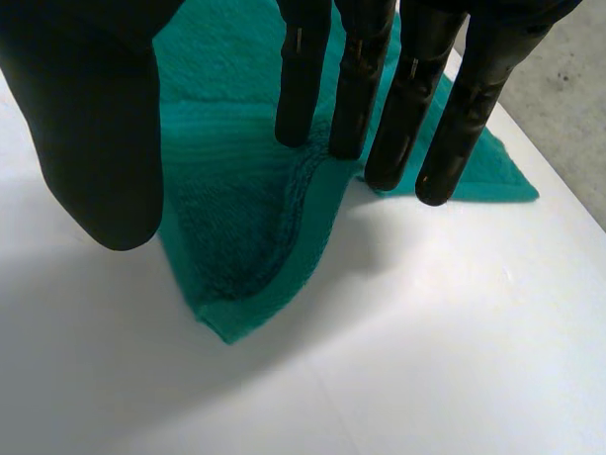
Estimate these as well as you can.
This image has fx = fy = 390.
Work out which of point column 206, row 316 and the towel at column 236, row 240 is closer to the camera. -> point column 206, row 316
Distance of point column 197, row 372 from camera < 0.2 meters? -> Yes.
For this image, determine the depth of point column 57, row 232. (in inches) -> 4.2
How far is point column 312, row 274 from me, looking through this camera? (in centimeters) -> 15.3
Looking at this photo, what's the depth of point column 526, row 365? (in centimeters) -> 20.5
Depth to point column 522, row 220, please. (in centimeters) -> 32.7
